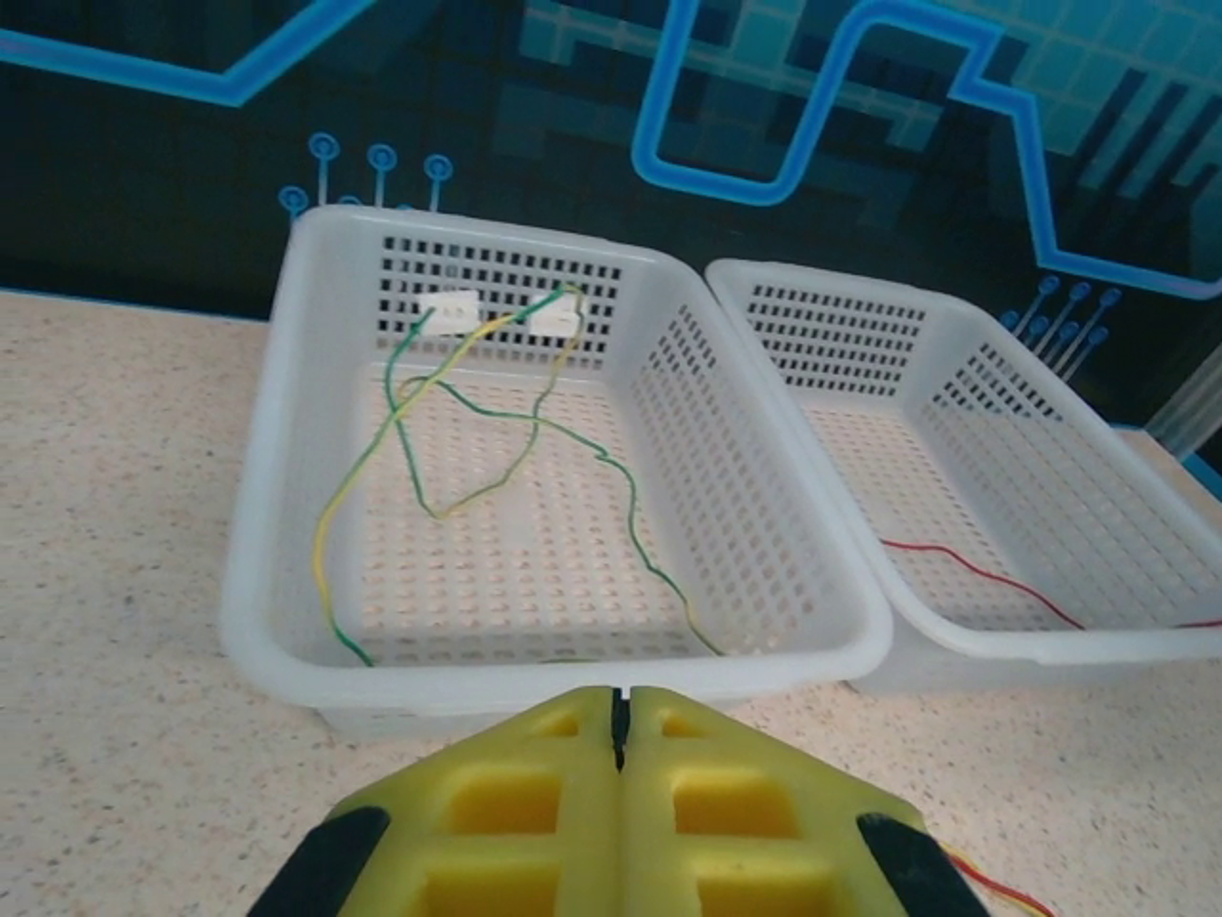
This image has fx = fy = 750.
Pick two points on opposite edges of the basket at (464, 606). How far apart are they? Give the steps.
True size ≈ 26.0 cm
Edges: (248, 454), (838, 534)
Size in the image = √((838 - 248)² + (534 - 454)²) = 595 px
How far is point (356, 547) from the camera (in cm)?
39.5
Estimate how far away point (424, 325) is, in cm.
50.9
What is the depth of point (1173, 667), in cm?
50.5
